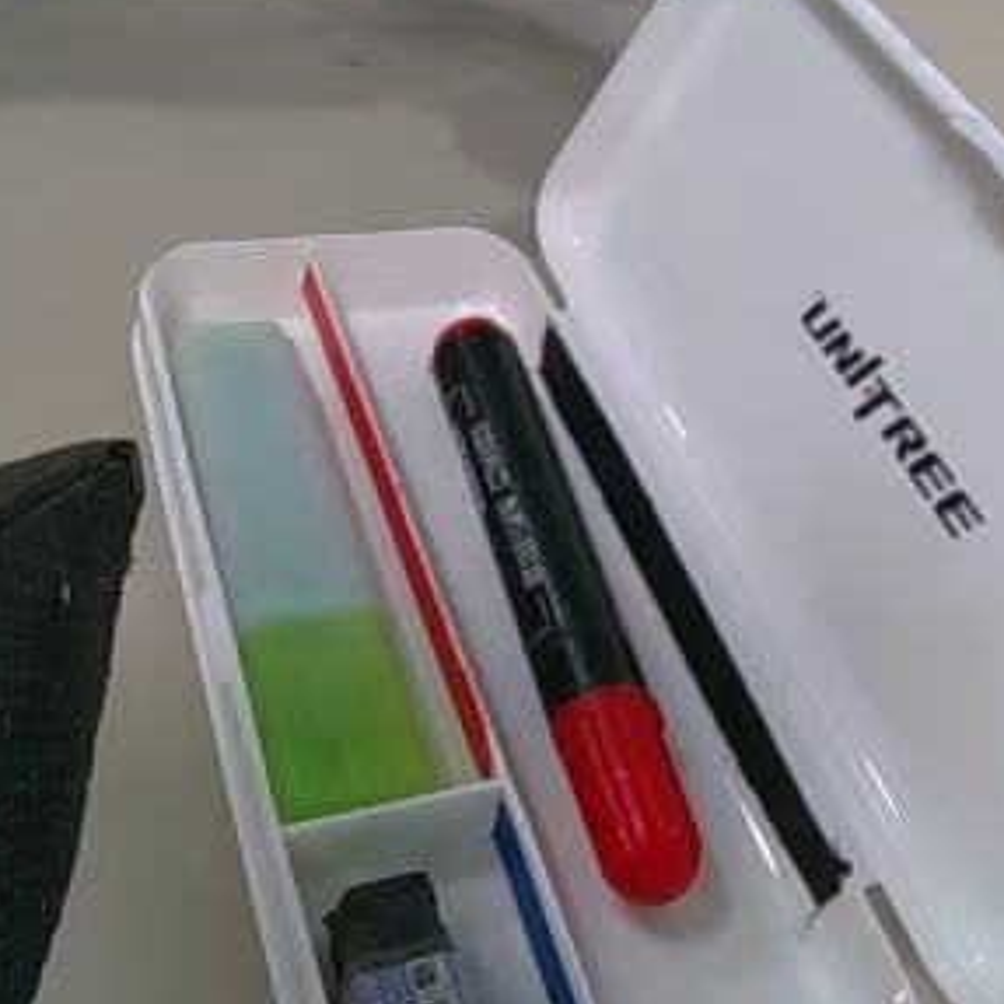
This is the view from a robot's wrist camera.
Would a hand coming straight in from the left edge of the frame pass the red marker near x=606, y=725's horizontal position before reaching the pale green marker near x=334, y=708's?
no
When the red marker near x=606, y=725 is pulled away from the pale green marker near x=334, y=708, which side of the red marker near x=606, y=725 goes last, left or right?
left
